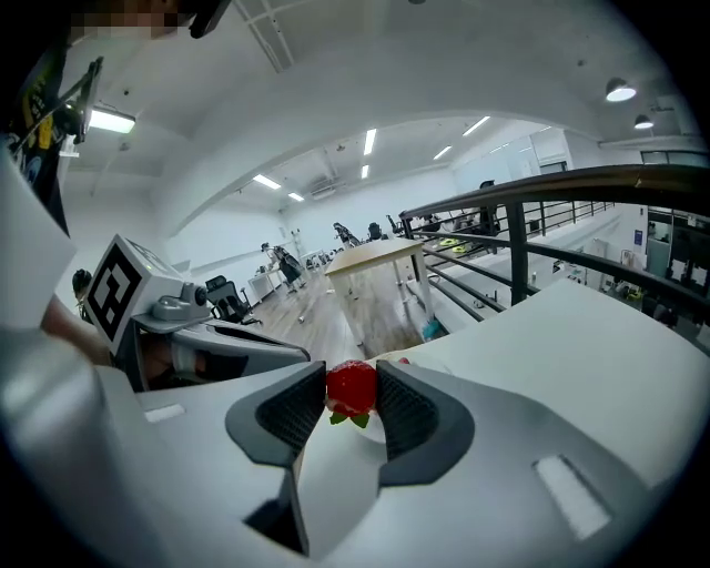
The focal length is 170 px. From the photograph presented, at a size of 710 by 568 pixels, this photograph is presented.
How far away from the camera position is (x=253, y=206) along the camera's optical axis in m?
5.055

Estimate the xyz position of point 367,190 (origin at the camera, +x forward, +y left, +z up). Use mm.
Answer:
(5327, -490, 3142)

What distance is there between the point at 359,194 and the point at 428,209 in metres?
4.903

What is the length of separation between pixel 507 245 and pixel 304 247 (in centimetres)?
594.3

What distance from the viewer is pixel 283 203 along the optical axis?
5534mm

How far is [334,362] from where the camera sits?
146.6 centimetres

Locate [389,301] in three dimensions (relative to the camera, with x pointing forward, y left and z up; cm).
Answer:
(220.4, -49.0, -26.8)

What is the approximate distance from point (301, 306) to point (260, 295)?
229.6 cm

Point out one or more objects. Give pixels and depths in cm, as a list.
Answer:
- plate (376, 428): 17.5 cm

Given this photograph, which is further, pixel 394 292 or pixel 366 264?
pixel 394 292

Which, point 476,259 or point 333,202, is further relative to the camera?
point 333,202

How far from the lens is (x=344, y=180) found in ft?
17.081

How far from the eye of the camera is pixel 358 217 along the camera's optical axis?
5596 mm

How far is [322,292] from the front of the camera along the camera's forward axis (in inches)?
142.31

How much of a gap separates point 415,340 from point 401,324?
0.296 meters

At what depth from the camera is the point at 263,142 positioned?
5.149 ft

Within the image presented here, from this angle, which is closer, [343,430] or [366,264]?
[343,430]

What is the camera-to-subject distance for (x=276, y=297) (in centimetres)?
449.0
